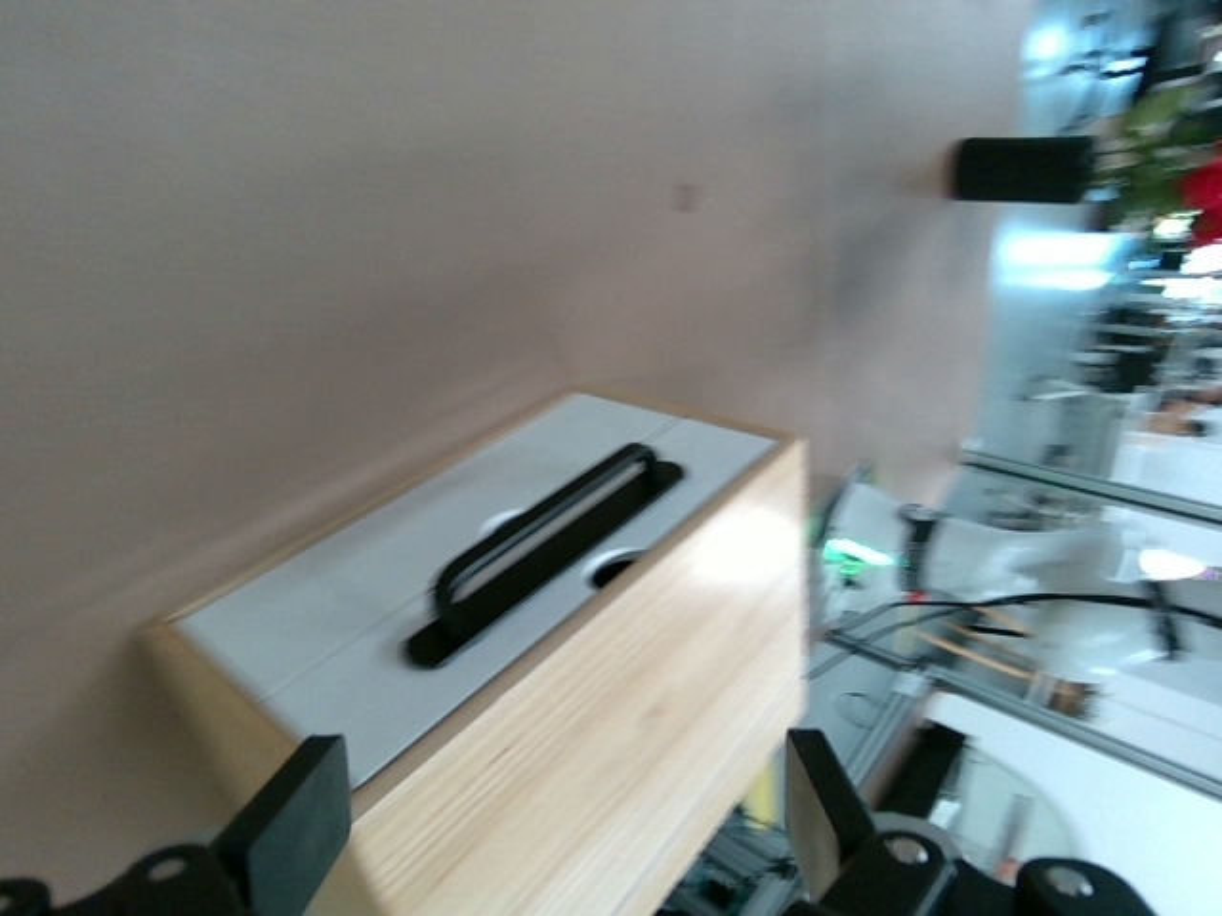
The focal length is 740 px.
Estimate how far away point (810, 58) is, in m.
0.76
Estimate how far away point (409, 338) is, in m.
0.48
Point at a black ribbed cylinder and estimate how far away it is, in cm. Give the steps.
Position in the image: (1024, 170)
Edges: (951, 169), (1091, 169)
Span in the image = 1091 - 951 = 140 px
Physical span ~ 19.4 cm
Depth = focal length * physical span / span in the image = 740 * 19.4 / 140 = 102.5 cm
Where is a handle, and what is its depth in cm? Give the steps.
Position in the image: (541, 542)
Edges: (405, 644), (655, 452)
Span in the image = sqrt((655 - 405)**2 + (644 - 452)**2) = 315 px
Physical span ~ 17.7 cm
Depth = focal length * physical span / span in the image = 740 * 17.7 / 315 = 41.6 cm
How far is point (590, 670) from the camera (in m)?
0.36
